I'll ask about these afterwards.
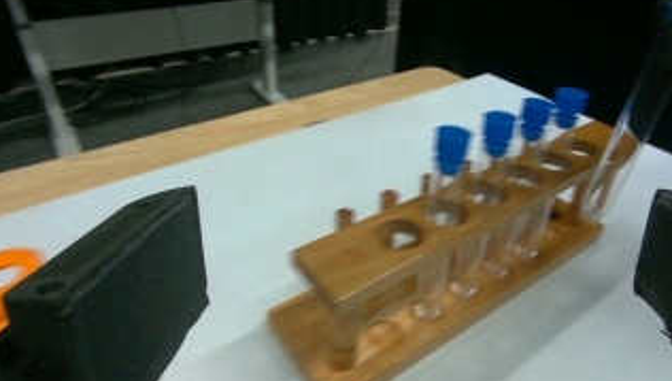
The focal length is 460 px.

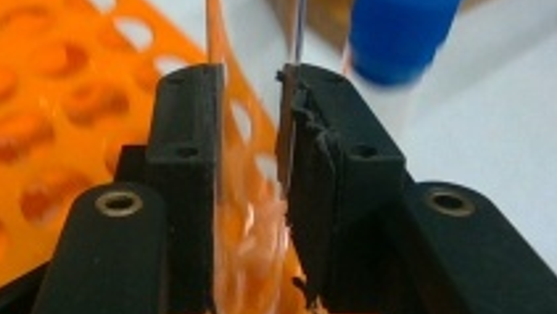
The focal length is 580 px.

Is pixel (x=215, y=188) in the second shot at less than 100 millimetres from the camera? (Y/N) Y.
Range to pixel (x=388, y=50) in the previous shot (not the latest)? 2469 millimetres.
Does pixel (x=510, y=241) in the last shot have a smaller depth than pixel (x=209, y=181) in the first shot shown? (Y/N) Y.
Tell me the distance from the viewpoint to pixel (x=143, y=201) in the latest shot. 71 millimetres.
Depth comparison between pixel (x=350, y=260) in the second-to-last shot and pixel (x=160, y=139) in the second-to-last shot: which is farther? Pixel (x=160, y=139) in the second-to-last shot.
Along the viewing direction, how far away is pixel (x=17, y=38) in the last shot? 163 millimetres.
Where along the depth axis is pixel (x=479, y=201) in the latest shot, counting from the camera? 76 millimetres.
